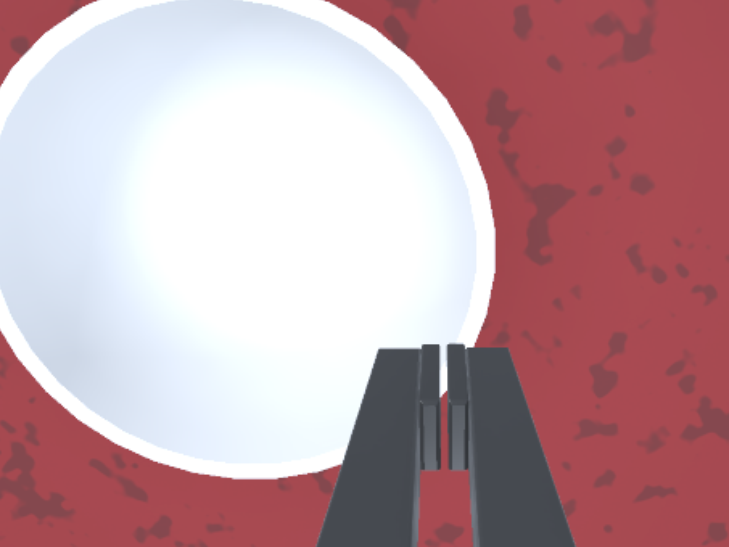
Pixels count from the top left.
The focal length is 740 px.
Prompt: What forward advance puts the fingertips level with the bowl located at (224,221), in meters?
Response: 0.046 meters more.

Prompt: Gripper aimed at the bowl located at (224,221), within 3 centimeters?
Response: no

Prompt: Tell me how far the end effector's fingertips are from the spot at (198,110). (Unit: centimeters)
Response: The gap is 7.0 centimeters.

